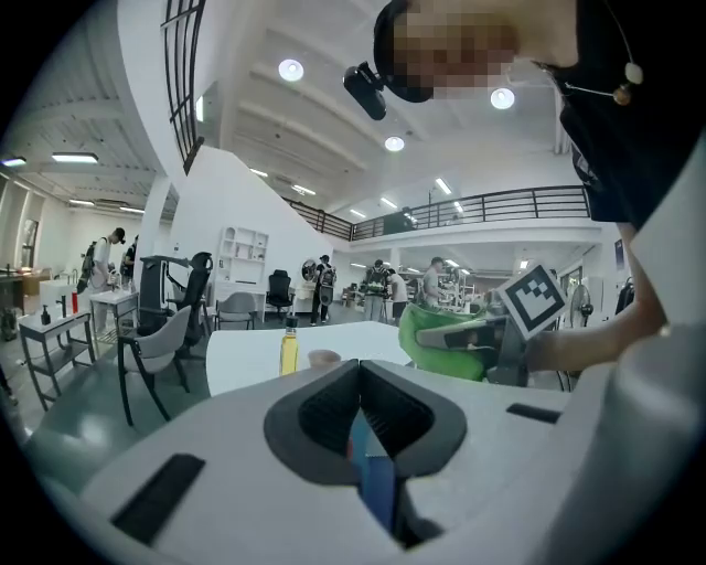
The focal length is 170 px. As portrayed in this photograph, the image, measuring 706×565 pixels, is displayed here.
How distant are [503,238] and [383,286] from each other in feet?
9.219

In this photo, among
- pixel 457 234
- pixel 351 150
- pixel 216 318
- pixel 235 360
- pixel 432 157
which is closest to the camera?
pixel 235 360

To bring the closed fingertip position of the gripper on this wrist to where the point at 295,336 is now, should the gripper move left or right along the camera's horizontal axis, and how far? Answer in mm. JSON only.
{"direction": "left", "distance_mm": 167}

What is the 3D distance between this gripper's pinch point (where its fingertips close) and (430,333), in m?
0.131

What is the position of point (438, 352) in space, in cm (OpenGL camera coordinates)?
(10.6, -9.4, -19.1)

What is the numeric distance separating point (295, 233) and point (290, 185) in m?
4.694

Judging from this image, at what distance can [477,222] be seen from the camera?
3.186m

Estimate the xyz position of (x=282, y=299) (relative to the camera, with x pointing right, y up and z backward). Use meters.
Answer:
(-1.595, -0.447, -3.452)

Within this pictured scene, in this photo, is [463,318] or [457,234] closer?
[463,318]

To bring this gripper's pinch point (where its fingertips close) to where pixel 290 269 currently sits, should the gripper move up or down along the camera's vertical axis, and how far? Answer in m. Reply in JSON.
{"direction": "up", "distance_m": 0.280}

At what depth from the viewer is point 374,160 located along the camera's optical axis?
5.583 m

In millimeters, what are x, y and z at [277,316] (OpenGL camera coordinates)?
(-1813, -855, -3590)

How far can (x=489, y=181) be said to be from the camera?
3.510m

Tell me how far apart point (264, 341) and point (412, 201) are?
24.910 feet

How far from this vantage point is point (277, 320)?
10.946ft

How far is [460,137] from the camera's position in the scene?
3489mm

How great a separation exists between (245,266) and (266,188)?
6.064 feet

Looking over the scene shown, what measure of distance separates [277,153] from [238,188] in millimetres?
3822

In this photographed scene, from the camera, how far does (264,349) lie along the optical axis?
0.585 m

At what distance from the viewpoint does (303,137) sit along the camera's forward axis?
4.544 metres

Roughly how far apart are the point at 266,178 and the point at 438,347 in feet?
28.315

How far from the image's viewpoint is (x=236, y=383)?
345mm

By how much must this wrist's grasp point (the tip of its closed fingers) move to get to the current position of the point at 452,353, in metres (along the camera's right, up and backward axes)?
(0.111, -0.038, -0.068)

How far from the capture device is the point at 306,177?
6685 mm

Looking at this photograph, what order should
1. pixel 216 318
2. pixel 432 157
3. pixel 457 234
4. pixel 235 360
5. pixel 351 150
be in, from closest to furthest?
pixel 235 360
pixel 216 318
pixel 457 234
pixel 432 157
pixel 351 150

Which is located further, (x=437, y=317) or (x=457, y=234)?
(x=457, y=234)
